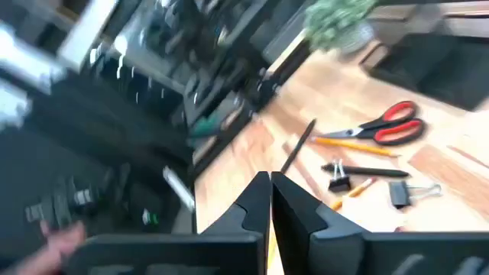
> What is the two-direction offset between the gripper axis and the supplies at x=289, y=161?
right 2.8 inches / down 6.7 inches
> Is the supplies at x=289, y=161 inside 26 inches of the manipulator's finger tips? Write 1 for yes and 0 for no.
1
